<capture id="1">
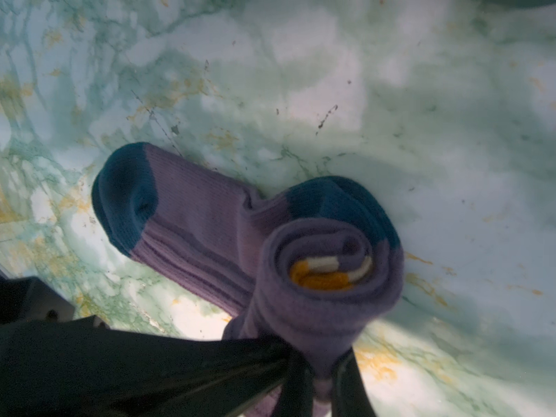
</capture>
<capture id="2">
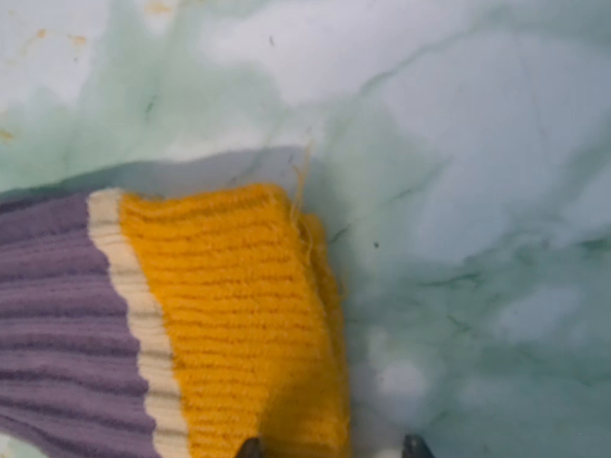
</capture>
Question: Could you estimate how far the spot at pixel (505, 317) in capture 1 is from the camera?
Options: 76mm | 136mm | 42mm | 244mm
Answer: 76mm

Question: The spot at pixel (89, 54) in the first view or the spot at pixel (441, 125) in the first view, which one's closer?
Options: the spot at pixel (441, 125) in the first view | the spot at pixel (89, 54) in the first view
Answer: the spot at pixel (441, 125) in the first view

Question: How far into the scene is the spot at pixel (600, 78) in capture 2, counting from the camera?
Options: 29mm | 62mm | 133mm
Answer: 62mm

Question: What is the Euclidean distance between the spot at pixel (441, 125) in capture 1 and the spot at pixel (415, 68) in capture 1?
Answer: 22mm.

